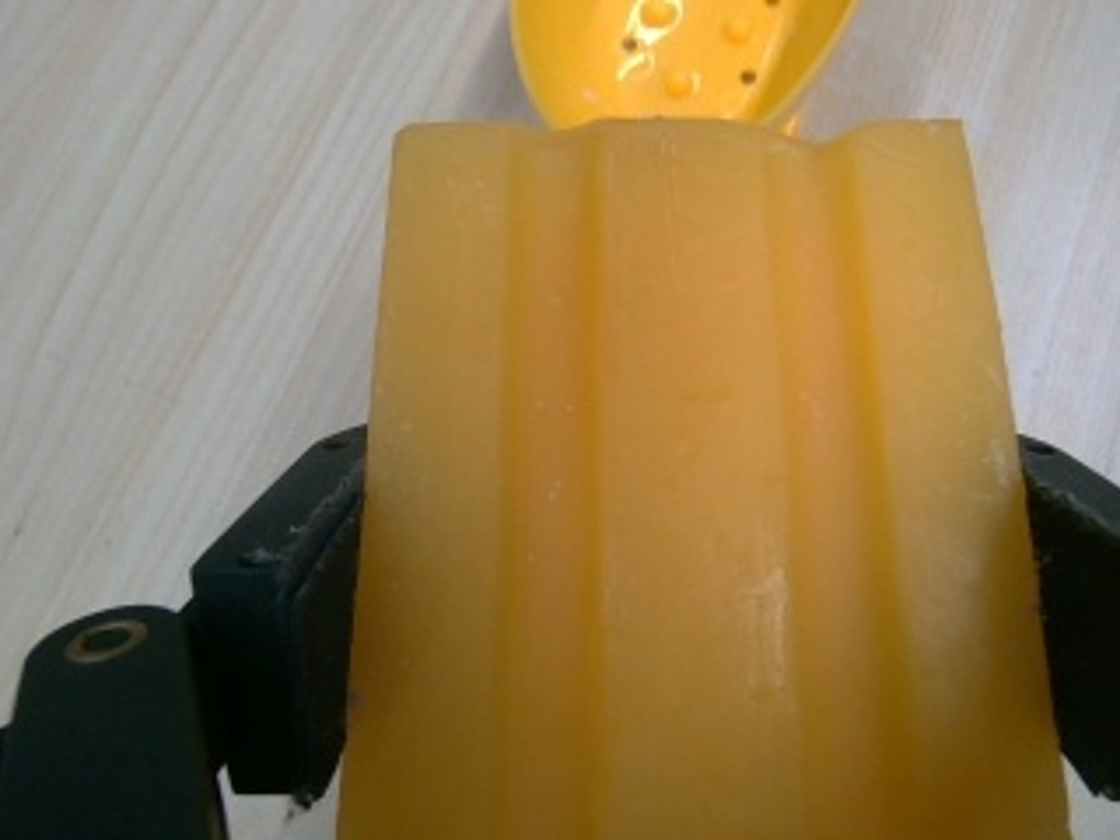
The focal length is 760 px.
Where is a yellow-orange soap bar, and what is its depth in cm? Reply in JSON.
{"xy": [698, 628], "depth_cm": 7.4}
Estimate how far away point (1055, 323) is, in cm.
19.4
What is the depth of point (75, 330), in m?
0.22
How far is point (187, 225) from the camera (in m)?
0.22
